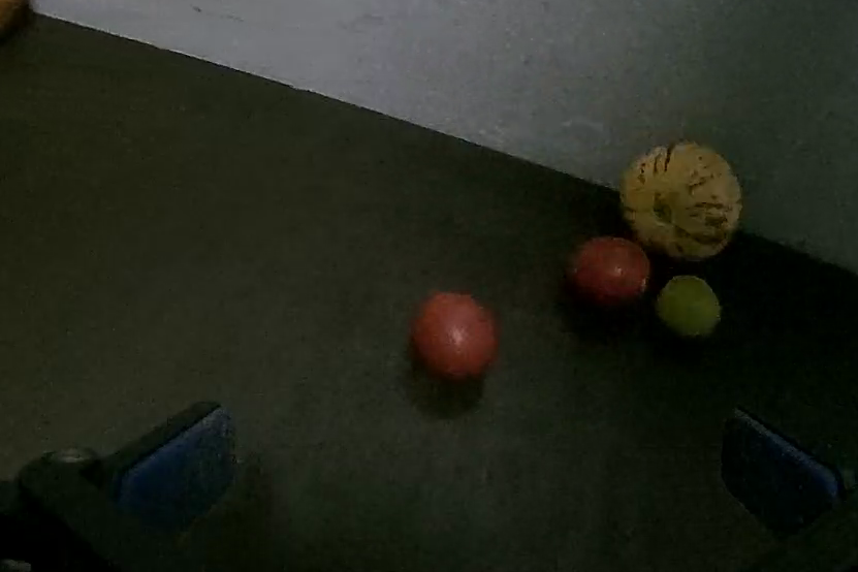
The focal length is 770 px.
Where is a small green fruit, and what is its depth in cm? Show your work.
Pixel: (689, 307)
Endpoints: (665, 284), (713, 332)
Apparent size = sqrt((713 - 665)**2 + (332 - 284)**2) = 68 px
Real size ~ 2.7 cm
Distance from the camera = focal length * real size / apparent size = 770 * 2.7 / 68 = 30.6 cm
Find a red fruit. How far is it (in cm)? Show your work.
Pixel: (453, 332)
Endpoints: (448, 382), (460, 292)
Apparent size = sqrt((460 - 448)**2 + (382 - 292)**2) = 91 px
Real size ~ 3.1 cm
Distance from the camera = focal length * real size / apparent size = 770 * 3.1 / 91 = 26.2 cm
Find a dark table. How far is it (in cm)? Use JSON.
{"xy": [59, 232], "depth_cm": 27.4}
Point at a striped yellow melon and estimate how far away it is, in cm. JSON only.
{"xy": [680, 198], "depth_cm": 30.9}
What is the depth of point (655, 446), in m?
0.27
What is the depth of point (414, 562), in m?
0.21
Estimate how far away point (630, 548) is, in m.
0.23
